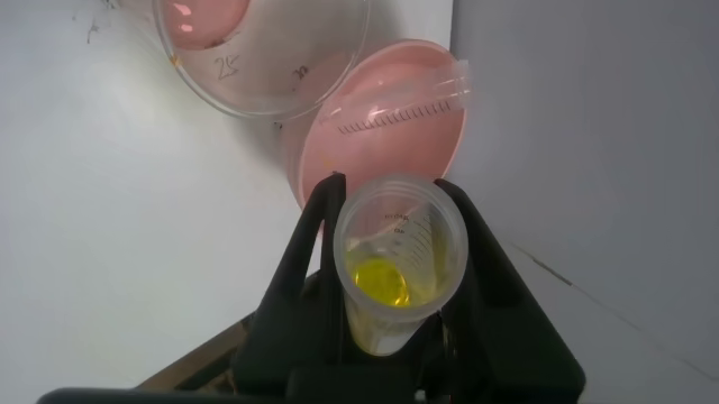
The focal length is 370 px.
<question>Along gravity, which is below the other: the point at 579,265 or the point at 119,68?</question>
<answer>The point at 119,68.</answer>
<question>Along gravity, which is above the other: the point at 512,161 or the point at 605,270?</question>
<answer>The point at 605,270.</answer>
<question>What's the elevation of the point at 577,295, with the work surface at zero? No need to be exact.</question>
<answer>19 cm.</answer>
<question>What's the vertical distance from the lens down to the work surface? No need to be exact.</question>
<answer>23 cm.</answer>
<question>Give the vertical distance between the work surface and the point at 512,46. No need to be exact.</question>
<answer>6 cm.</answer>
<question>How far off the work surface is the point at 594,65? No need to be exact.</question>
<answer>13 cm.</answer>
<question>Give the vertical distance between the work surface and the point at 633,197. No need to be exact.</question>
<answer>19 cm.</answer>
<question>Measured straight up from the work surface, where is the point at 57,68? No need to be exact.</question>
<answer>0 cm.</answer>
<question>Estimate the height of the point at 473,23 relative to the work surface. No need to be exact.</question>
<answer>2 cm.</answer>
